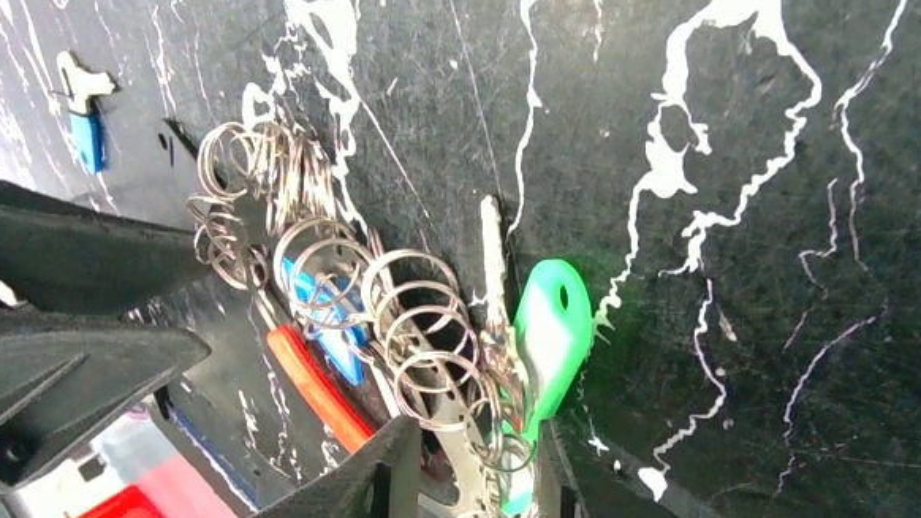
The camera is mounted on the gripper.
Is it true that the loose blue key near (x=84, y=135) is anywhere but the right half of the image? yes
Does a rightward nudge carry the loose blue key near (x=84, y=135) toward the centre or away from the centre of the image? toward the centre
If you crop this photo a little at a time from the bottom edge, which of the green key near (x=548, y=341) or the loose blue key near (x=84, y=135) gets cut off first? the green key
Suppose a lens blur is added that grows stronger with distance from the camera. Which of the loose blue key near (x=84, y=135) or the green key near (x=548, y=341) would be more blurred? the loose blue key
